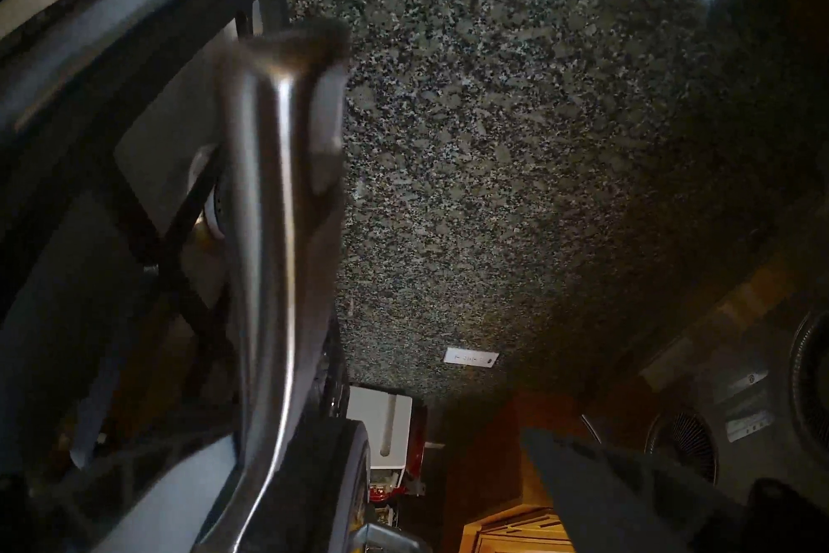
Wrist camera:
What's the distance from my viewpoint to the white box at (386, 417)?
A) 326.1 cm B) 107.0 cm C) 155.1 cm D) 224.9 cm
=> B)
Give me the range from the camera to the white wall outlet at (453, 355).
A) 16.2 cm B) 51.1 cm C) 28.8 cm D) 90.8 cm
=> D)
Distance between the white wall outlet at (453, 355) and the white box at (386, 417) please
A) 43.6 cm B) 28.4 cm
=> B)
